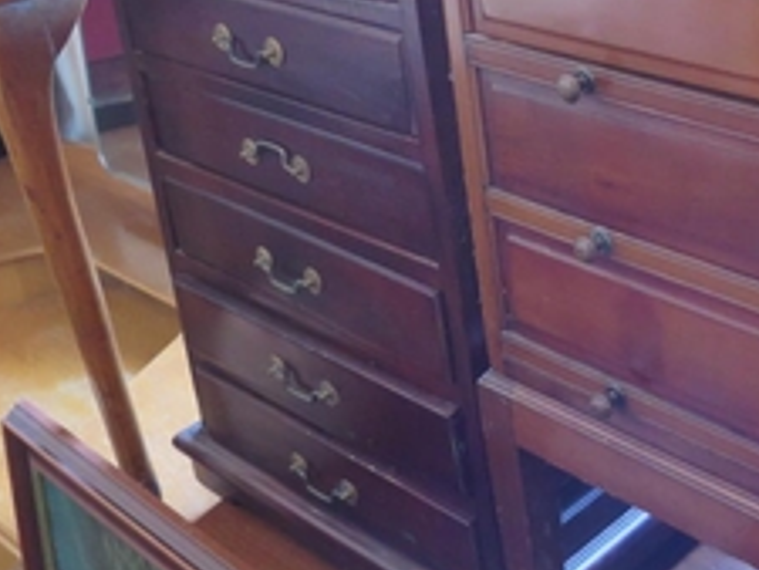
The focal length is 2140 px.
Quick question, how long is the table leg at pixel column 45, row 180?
approximately 1.5 feet
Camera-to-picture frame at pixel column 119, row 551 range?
approximately 4.6 feet
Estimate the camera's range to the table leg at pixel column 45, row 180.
approximately 6.4 feet
